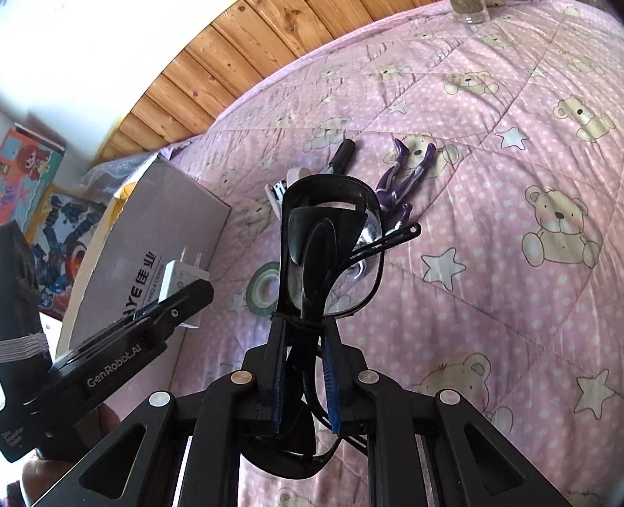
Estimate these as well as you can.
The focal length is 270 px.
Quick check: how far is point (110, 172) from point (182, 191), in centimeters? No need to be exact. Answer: 70 cm
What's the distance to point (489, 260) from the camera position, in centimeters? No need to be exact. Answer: 13 cm
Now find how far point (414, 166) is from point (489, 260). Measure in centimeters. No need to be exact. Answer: 10 cm
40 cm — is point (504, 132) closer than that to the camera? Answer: Yes
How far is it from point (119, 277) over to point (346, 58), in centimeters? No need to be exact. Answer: 47 cm
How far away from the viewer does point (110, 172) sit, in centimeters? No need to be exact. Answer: 68 cm
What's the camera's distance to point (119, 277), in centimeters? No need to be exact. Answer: 21 cm
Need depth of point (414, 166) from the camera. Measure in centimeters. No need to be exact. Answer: 20 cm
